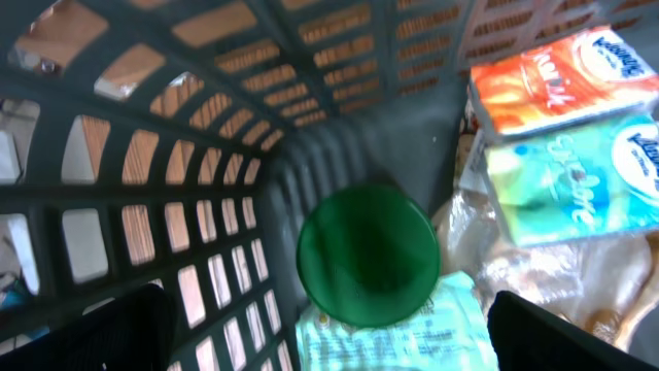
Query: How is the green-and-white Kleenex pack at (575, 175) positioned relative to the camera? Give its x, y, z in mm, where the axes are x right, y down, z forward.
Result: (115, -5, 155)
